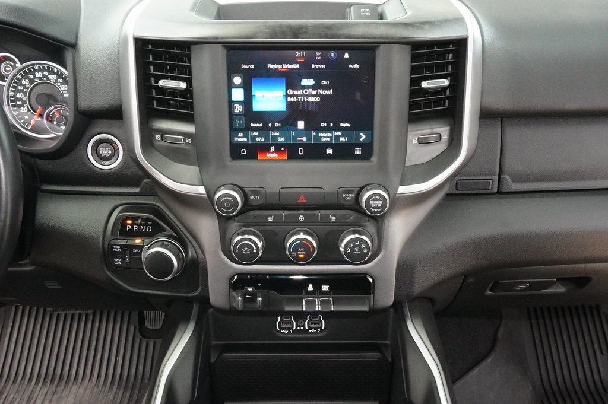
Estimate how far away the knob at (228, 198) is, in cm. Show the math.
Opposite edges: (228, 184), (228, 216)
Physical span ≈ 3.9 cm
Span in the image = 216 − 184 = 32 px
Focal length ≈ 610 px
Distance = focal length × physical span / span in the image = 610 × 3.9 / 32 = 74.3 cm
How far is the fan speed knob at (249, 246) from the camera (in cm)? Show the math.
Opposite edges: (247, 228), (247, 264)
Physical span ≈ 4.4 cm
Span in the image = 264 − 228 = 36 px
Distance = focal length × physical span / span in the image = 610 × 4.4 / 36 = 74.6 cm
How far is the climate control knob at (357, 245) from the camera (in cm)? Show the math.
Opposite edges: (354, 228), (355, 263)
Physical span ≈ 4.4 cm
Span in the image = √((355 − 354)² + (263 − 228)²) = 35 px
Distance = focal length × physical span / span in the image = 610 × 4.4 / 35 = 76.7 cm
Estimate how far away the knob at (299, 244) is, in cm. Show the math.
Opposite edges: (301, 228), (301, 264)
Physical span ≈ 4.4 cm
Span in the image = 264 − 228 = 36 px
Distance = focal length × physical span / span in the image = 610 × 4.4 / 36 = 74.6 cm
